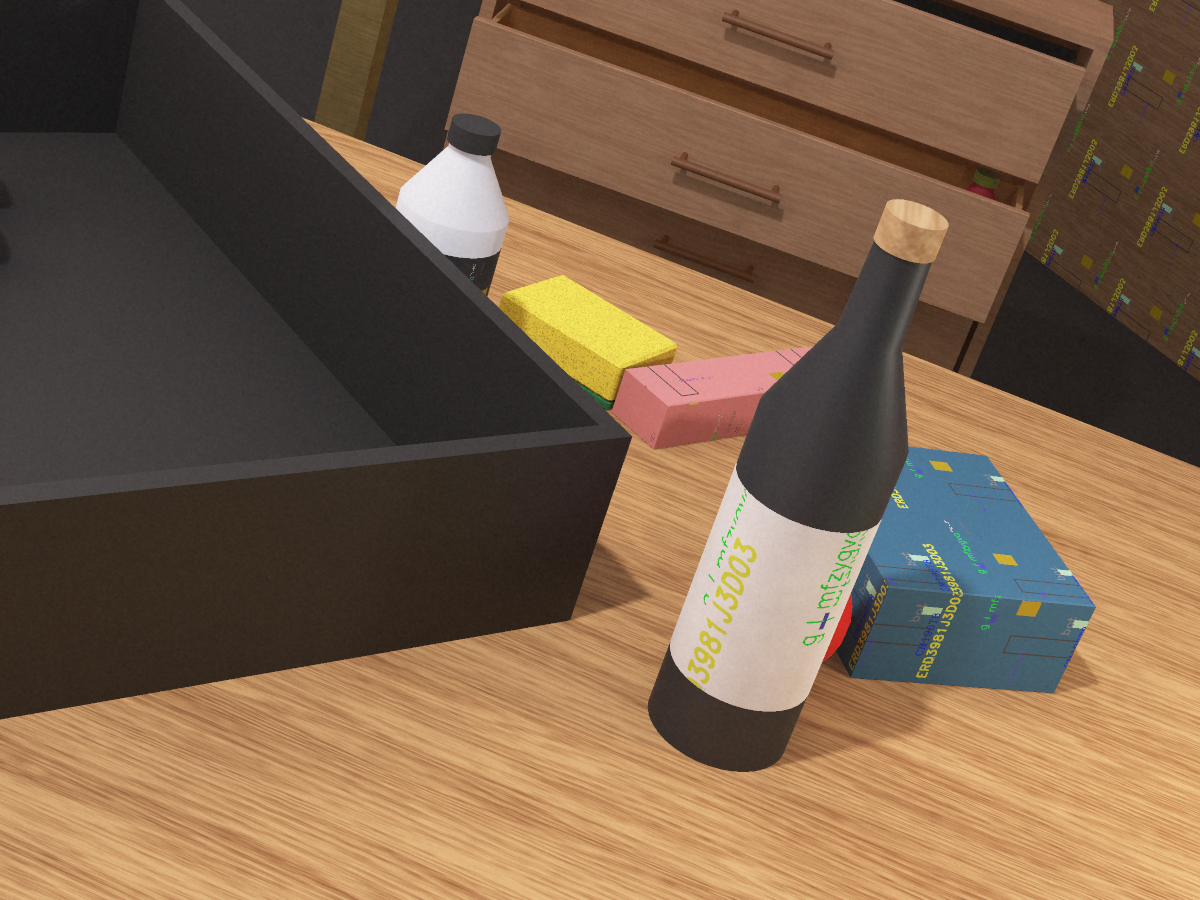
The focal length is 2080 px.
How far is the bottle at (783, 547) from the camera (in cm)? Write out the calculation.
Actual size ≈ 30.6 cm
Edges: (696, 760), (925, 206)
Size in the image = √((925 - 696)² + (760 - 206)²) = 599 px
Distance from the camera = focal length × actual size / size in the image = 2080 × 30.6 / 599 = 106.3 cm
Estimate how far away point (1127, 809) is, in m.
1.130
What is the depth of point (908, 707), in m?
1.154
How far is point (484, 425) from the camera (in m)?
1.159
